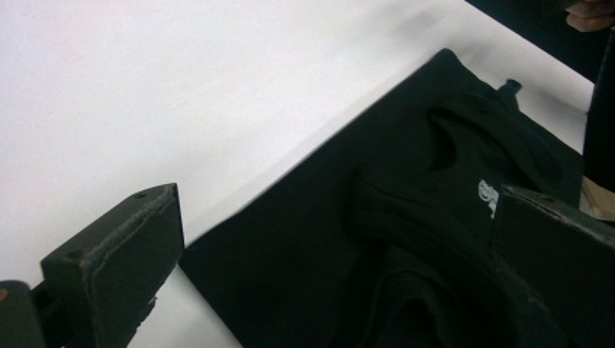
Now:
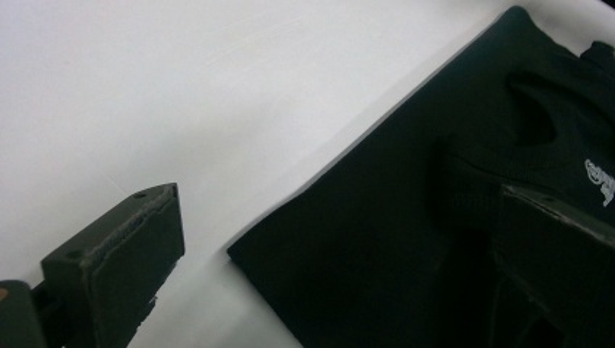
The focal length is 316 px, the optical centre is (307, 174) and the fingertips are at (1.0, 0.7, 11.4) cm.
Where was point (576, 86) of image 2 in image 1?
[478, 120]
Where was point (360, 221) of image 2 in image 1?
[287, 234]
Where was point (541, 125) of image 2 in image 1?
[451, 152]
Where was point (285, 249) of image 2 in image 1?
[224, 260]
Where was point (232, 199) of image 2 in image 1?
[187, 217]
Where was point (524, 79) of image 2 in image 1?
[440, 113]
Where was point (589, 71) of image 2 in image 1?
[492, 108]
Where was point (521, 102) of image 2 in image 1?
[438, 132]
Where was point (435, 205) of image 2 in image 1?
[347, 220]
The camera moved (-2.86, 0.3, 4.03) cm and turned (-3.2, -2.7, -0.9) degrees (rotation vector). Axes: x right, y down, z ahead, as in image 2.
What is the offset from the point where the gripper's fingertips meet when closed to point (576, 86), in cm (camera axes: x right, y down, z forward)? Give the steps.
In image 1: (478, 120)
Lens distortion: small
With the camera's turn undone = (478, 120) rotated by (3.2, 2.7, 0.9) degrees = (501, 103)
Shift in x = 501 - 576 = -75 px
Pixels from centre = 501 - 307 = 194 px
Depth = (focal length × move right - pixels from centre × move ahead) / shift = (316 × (-2.86) - 194 × 4.03) / (-75) = (-903.76 - 781.82) / (-75) = -1685.58 / (-75) = 22.5 cm
Right of the camera ≈ 19.4 cm
Down from the camera ≈ -6.3 cm
From the fingertips = (right, down, depth) - fingertips = (19.4, -6.3, 22.5) - (1.0, 0.7, 11.4) = (18.4, -7.0, 11.1) cm
Between the fingers? no
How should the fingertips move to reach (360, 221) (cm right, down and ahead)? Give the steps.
In image 1: (287, 234)
Lens distortion: small
With the camera's turn undone = (287, 234) rotated by (3.2, 2.7, 0.9) degrees = (301, 216)
Shift in x = 301 - 360 = -59 px
Pixels from centre = 301 - 307 = -6 px
Depth = (focal length × move right - pixels from centre × move ahead) / shift = (316 × (-2.86) - (-6) × 4.03) / (-59) = (-903.76 - (-24.18)) / (-59) = -879.58 / (-59) = 14.9 cm
Right of the camera = (x - centre x) × depth / focal length = (360 - 307) × 14.9 / 316 = 2.5 cm
Down from the camera = (y - centre y) × depth / focal length = (221 - 174) × 14.9 / 316 = 2.2 cm
From the fingertips = (right, down, depth) - fingertips = (2.5, 2.2, 14.9) - (1.0, 0.7, 11.4) = (1.5, 1.5, 3.5) cm
Between the fingers? no
